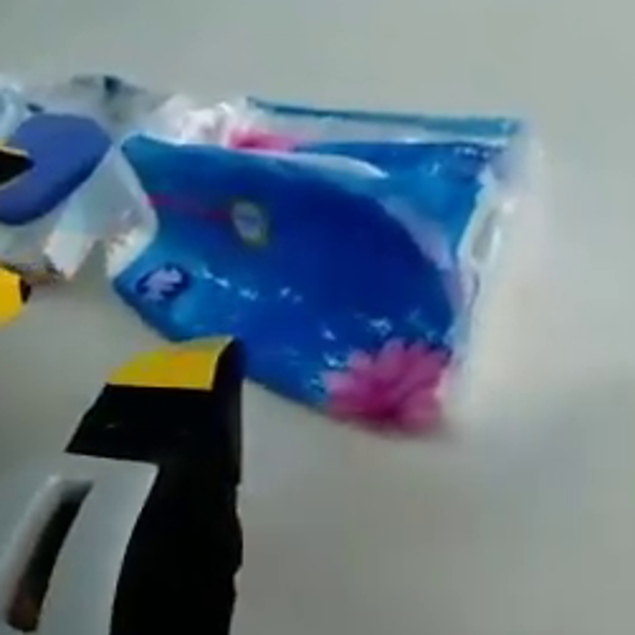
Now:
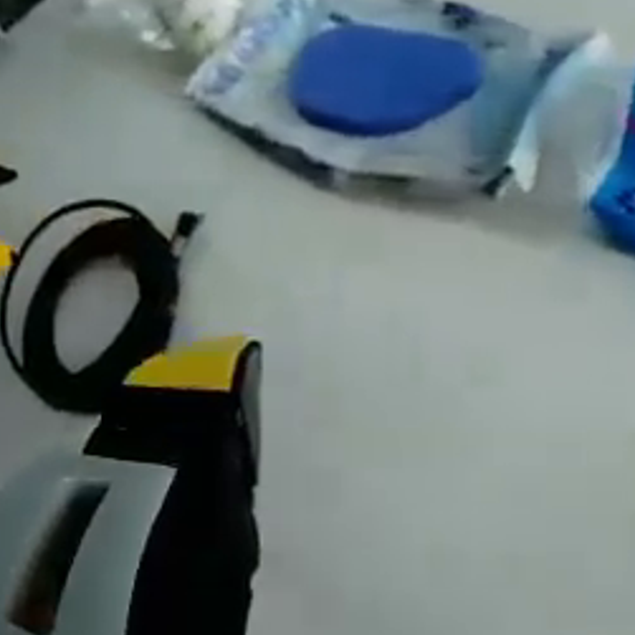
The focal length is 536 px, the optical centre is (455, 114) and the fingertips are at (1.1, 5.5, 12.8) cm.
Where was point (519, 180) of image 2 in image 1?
[61, 265]
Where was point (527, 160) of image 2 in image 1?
[69, 244]
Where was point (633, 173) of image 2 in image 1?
[168, 246]
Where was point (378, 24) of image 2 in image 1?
[54, 110]
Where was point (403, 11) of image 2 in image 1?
[75, 93]
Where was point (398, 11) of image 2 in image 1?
[72, 94]
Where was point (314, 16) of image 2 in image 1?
[21, 108]
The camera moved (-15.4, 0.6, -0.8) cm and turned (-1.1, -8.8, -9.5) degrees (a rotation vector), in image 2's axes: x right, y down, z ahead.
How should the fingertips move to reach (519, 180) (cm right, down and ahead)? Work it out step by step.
In image 1: (61, 265)
Lens distortion: too large to triangulate
Depth by eye ~ 18.7 cm
Right of the camera = (x - centre x) * depth / focal length = (519 - 455) * 18.7 / 536 = 2.2 cm
Down from the camera = (y - centre y) * depth / focal length = (180 - 114) * 18.7 / 536 = 2.3 cm
Offset = (right, down, depth) - fingertips = (2.2, 2.3, 18.7) - (1.1, 5.5, 12.8) = (1.1, -3.2, 5.9) cm
Between the fingers? no
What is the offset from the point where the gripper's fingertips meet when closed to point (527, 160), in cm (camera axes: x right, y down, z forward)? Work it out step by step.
In image 1: (69, 244)
Lens distortion: too large to triangulate
Depth by eye ~ 19.3 cm
Right of the camera = (x - centre x) * depth / focal length = (527 - 455) * 19.3 / 536 = 2.6 cm
Down from the camera = (y - centre y) * depth / focal length = (160 - 114) * 19.3 / 536 = 1.7 cm
Offset = (right, down, depth) - fingertips = (2.6, 1.7, 19.3) - (1.1, 5.5, 12.8) = (1.5, -3.8, 6.5) cm
Between the fingers? no
